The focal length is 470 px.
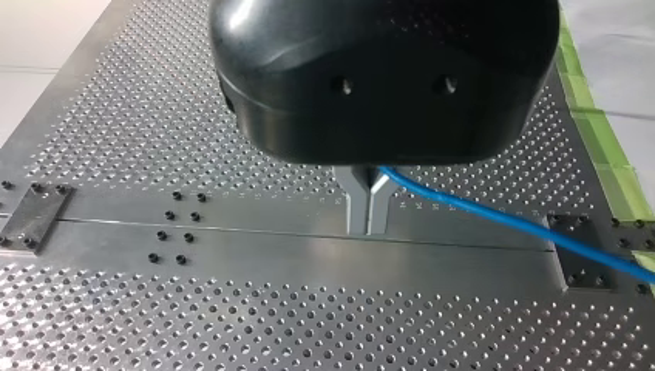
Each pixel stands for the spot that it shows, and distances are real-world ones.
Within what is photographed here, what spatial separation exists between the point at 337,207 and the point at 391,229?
0.071m

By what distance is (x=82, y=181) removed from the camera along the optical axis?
1.933 ft

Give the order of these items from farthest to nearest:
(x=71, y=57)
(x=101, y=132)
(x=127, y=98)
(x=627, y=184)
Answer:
(x=71, y=57)
(x=127, y=98)
(x=101, y=132)
(x=627, y=184)

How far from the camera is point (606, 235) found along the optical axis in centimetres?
54.9

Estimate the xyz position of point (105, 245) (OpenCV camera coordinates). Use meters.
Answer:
(-0.254, 0.050, 0.528)

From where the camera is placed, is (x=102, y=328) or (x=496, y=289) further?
(x=496, y=289)

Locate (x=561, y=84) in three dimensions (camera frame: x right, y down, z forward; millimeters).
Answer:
(359, -182, 740)

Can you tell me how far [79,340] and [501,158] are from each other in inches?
21.18

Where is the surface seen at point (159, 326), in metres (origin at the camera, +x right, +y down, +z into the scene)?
(-0.171, 0.125, 0.466)

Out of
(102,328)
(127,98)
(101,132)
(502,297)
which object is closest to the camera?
(102,328)

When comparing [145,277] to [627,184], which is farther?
[627,184]

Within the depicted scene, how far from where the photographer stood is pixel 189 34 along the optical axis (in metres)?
0.814

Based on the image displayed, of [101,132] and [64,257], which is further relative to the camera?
[101,132]

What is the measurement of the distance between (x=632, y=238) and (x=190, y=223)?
51.4cm

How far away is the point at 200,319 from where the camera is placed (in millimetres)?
475

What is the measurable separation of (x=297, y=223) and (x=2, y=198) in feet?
1.178

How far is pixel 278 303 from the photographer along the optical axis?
1.591 feet

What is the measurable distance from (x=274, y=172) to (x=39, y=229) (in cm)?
27.6

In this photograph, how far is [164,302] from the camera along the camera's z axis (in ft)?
1.588

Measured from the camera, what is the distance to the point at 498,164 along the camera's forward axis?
24.49 inches

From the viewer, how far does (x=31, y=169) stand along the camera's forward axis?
1.969ft

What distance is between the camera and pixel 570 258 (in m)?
0.523

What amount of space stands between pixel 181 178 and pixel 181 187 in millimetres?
17
